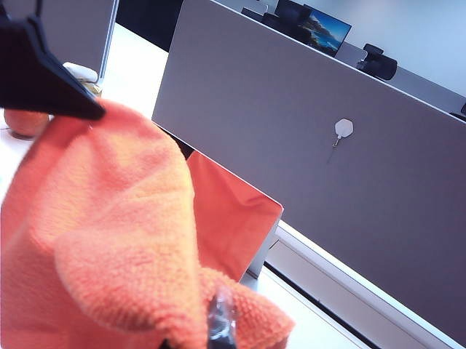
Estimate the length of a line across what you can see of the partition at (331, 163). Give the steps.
True size ≈ 31.6 cm
Endpoints: (289, 224), (387, 85)
Size in pixels = sqrt((387 - 289)^2 + (224 - 85)^2) = 170 px
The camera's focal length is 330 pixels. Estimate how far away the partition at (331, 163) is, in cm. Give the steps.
Distance from the camera = focal length * true size / size in pixels = 330 * 31.6 / 170 = 61.3 cm
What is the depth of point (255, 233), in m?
0.337
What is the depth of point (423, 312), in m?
0.587
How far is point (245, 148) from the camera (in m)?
0.693
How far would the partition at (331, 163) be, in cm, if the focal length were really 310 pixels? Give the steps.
Distance from the camera = focal length * true size / size in pixels = 310 * 31.6 / 170 = 57.6 cm
